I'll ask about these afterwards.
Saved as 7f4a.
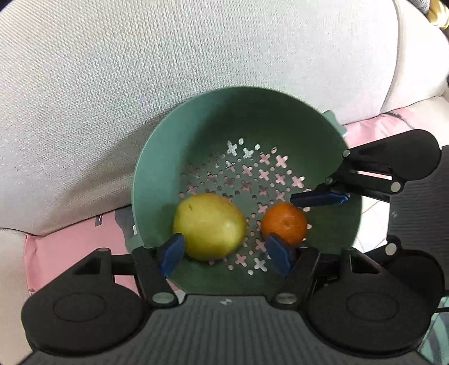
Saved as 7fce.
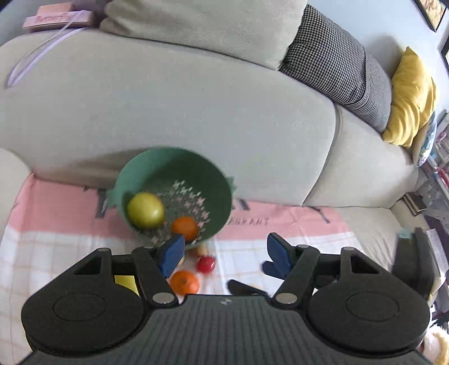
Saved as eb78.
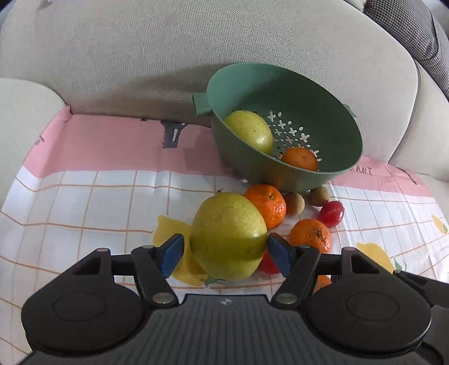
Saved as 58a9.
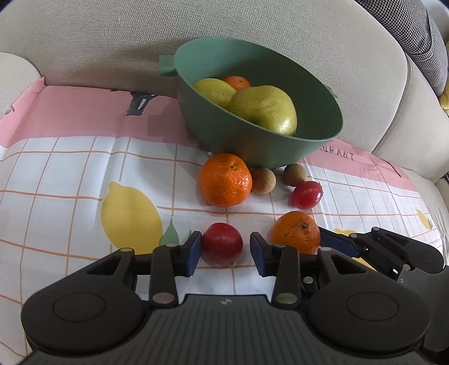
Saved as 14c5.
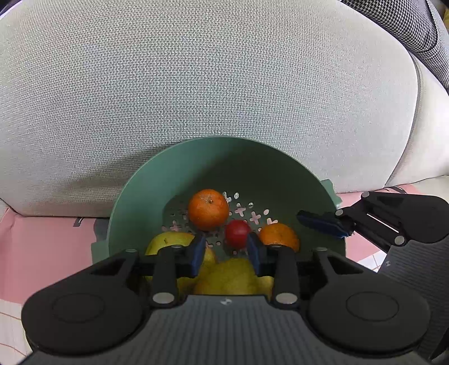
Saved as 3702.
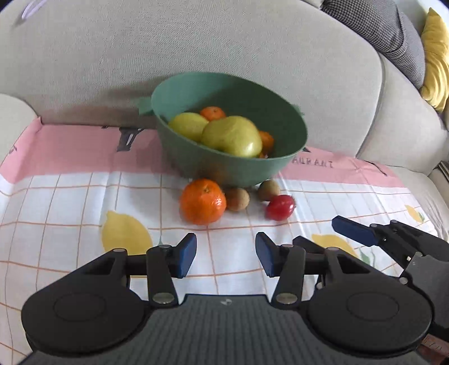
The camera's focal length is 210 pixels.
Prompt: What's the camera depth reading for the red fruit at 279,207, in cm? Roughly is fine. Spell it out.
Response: Twenty-three centimetres

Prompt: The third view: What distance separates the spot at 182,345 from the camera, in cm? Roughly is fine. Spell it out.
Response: Four centimetres

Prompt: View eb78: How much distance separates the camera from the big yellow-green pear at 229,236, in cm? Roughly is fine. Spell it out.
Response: Thirteen centimetres

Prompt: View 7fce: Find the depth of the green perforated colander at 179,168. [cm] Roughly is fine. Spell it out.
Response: Forty centimetres

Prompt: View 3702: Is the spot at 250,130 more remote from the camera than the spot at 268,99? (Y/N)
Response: N

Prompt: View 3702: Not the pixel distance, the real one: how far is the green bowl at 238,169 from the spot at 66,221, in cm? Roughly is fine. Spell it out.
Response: Nineteen centimetres

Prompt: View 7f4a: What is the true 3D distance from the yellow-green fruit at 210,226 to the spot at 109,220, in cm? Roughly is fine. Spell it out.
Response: Sixteen centimetres

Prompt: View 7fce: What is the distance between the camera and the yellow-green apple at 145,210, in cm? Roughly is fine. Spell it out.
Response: Thirty centimetres

